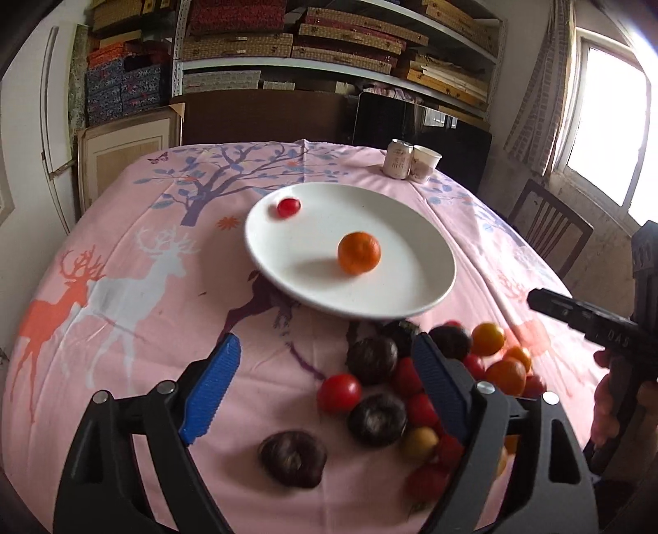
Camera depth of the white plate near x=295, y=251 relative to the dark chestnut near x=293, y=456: farther.
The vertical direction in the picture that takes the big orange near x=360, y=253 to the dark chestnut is down.
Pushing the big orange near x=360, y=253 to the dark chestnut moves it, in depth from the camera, closer
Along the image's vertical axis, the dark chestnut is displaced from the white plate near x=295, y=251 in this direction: down.
